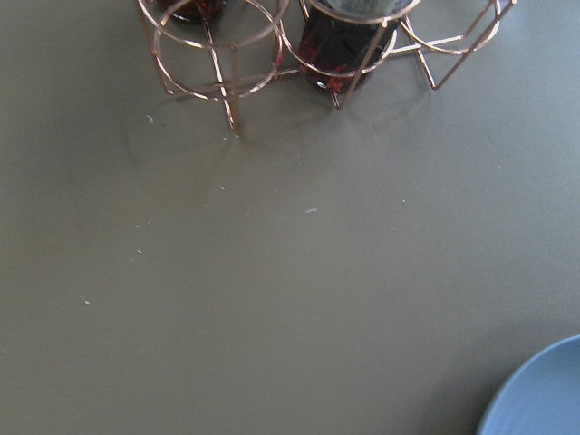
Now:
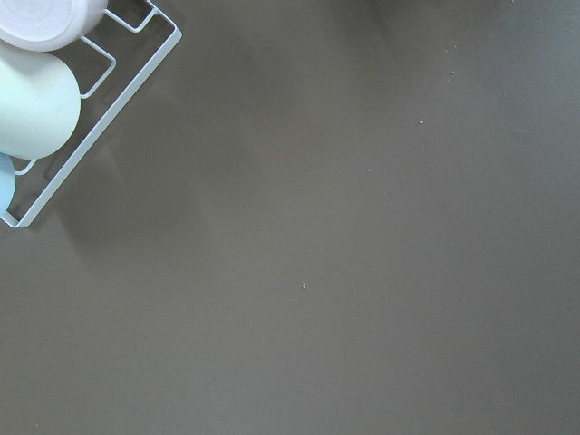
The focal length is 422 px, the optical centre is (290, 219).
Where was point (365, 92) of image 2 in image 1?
[33, 257]
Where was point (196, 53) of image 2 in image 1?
out of view
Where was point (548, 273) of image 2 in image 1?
out of view
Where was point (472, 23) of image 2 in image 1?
[175, 203]
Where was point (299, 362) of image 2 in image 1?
out of view
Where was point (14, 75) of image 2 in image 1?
out of view
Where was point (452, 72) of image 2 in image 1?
[140, 253]
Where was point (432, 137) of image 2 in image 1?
[99, 324]
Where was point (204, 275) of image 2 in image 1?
out of view
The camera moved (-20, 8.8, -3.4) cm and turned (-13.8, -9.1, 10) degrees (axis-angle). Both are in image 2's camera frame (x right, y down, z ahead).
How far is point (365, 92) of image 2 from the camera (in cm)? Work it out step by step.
Match in image 1: (33, 257)
Lens distortion: small
Corrected for the turn = (33, 257) rotated by (13.8, 9.1, -10) degrees = (119, 191)
Parallax in x = 119 - 365 = -246 px
Pixels from centre = 119 - 290 = -171 px
Depth = (focal length · move right - pixels from centre · move ahead) / parallax = (422 · (-20) - (-171) · (-3.4)) / (-246) = (-8440 - 581.4) / (-246) = -9021.4 / (-246) = 36.7 cm
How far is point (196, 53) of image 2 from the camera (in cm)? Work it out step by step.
Match in image 1: out of view, so can't triangulate
Depth ≈ 37.5 cm
